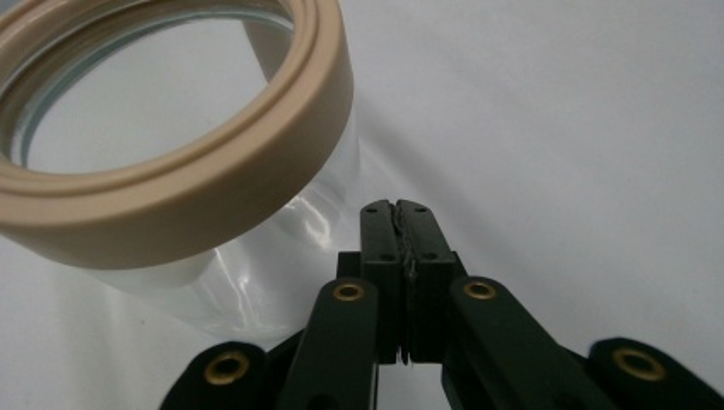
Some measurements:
> Which has the larger depth value, point column 330, row 318 or point column 246, row 265?
point column 246, row 265
> What's the depth of point column 70, row 351 in this frame?
roughly 13.5 centimetres
> Range to point column 661, row 67?
roughly 18.6 centimetres
> Tell me whether point column 86, row 134 is closer to the camera than point column 497, row 226.
no
> Estimate the camera's range to point column 625, row 62.
roughly 18.9 centimetres
> Between point column 625, row 62 and point column 497, row 226, how far is it?
roughly 12.3 centimetres
